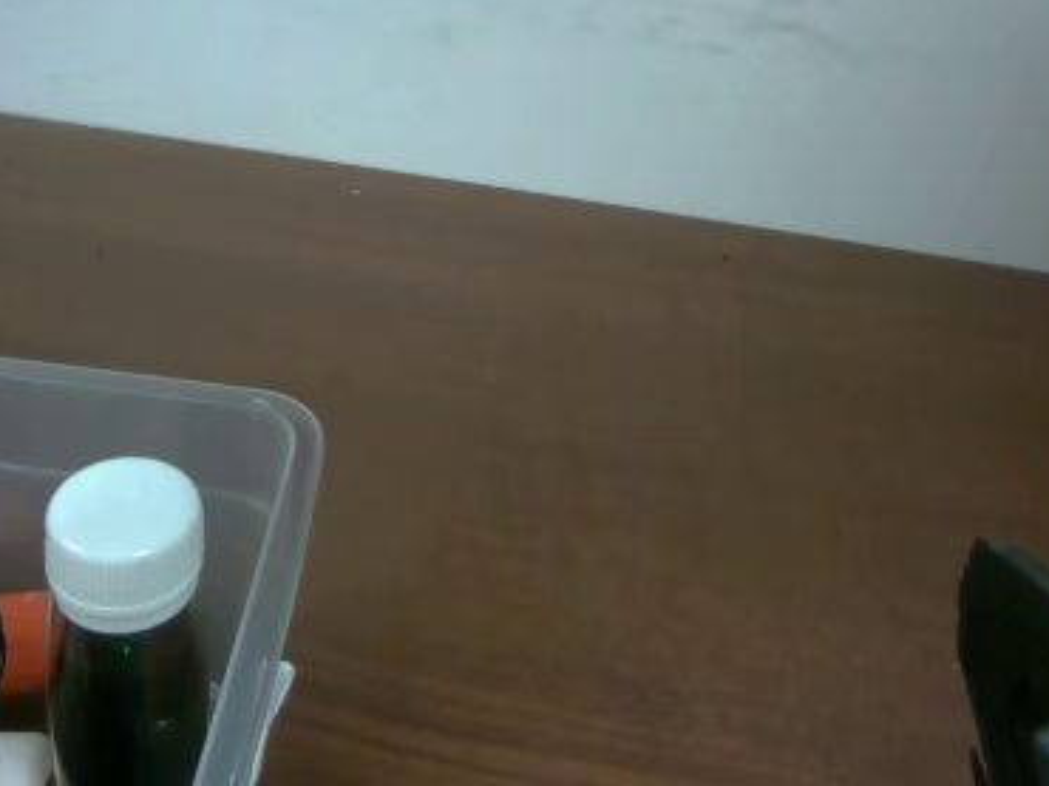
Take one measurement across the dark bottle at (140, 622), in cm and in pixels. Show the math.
Actual size ≈ 2.6 cm
Edges: (56, 624), (192, 622)
Apparent size = √((192 - 56)² + (624 - 622)²) = 136 px
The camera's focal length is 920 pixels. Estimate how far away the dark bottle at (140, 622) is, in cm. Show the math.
Distance from the camera = focal length × actual size / apparent size = 920 × 2.6 / 136 = 17.6 cm
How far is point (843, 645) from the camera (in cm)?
31.4
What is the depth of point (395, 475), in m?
0.368
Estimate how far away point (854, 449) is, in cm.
41.1
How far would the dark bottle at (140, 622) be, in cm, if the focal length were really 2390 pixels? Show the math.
Distance from the camera = focal length × actual size / apparent size = 2390 × 2.6 / 136 = 45.7 cm
